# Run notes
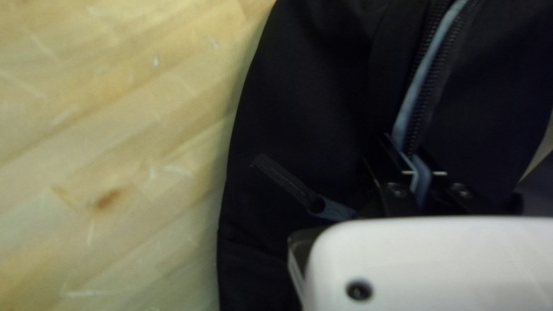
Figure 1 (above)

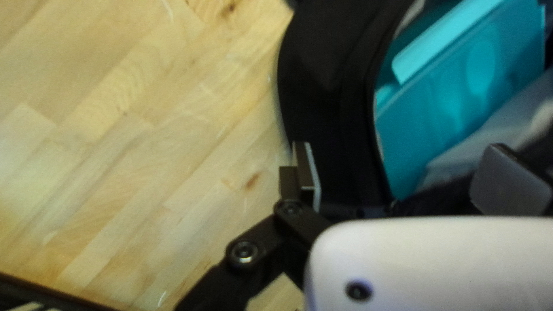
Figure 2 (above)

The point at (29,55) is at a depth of 21.8cm.
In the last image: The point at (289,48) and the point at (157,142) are 15.0cm apart.
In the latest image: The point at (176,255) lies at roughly 33.3cm from the camera.
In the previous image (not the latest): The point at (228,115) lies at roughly 25.9cm from the camera.
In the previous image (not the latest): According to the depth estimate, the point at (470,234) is 8.4cm from the camera.
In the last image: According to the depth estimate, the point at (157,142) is 28.0cm from the camera.
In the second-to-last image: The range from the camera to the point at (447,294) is 6.4cm.
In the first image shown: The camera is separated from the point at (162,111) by 23.0cm.
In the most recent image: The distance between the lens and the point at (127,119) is 26.1cm.
